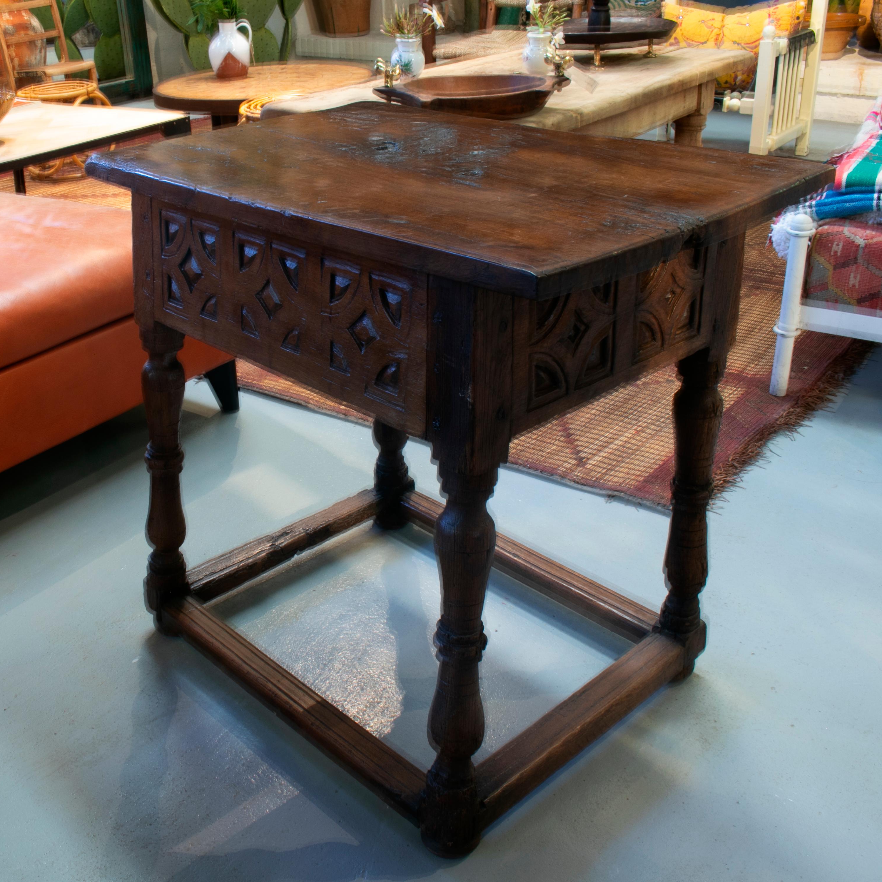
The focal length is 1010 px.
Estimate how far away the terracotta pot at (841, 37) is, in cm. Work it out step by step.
Endpoints: (838, 11), (838, 58)
Actual size ≈ 23.4 cm
Size in pixels = 58 − 11 = 47 px
Depth = focal length × actual size / size in pixels = 1010 × 23.4 / 47 = 502.9 cm
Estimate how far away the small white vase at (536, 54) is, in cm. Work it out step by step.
Endpoints: (537, 28), (534, 75)
Actual size ≈ 12.4 cm
Size in pixels = √((537 − 534)² + (75 − 28)²) = 47 px
Depth = focal length × actual size / size in pixels = 1010 × 12.4 / 47 = 266.5 cm
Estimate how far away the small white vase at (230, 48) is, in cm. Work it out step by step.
Endpoints: (230, 19), (230, 78)
Actual size ≈ 23.9 cm
Size in pixels = 78 − 19 = 59 px
Depth = focal length × actual size / size in pixels = 1010 × 23.9 / 59 = 409.1 cm
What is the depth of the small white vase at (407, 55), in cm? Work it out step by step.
Endpoints: (413, 36), (413, 77)
Actual size ≈ 11.0 cm
Size in pixels = 77 − 36 = 41 px
Depth = focal length × actual size / size in pixels = 1010 × 11.0 / 41 = 271.0 cm
